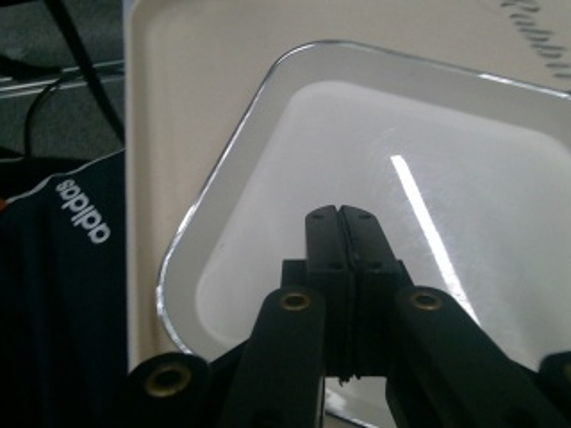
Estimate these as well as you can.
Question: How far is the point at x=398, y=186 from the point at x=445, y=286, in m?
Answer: About 0.046 metres.

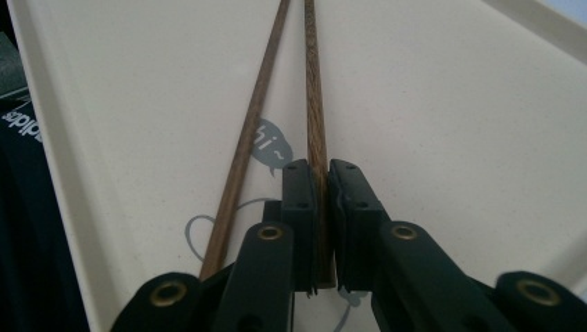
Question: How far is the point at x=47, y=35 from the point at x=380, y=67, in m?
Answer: About 0.203 metres.

